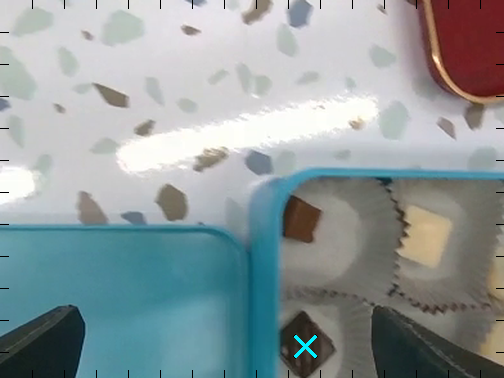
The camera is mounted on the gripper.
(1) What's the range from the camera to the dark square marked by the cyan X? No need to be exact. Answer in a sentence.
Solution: The dark square marked by the cyan X sits about 26 cm away.
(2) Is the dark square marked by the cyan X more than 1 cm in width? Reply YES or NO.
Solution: YES
